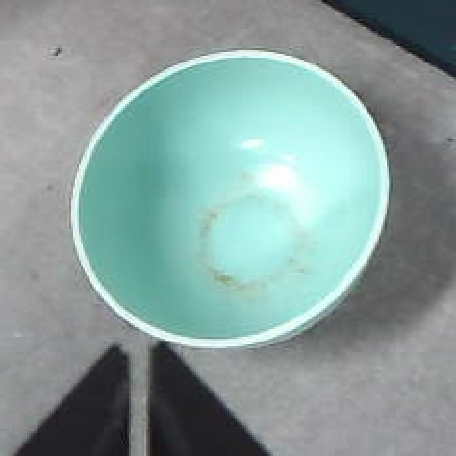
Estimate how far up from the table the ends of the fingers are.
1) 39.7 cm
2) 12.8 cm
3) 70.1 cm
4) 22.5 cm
4) 22.5 cm
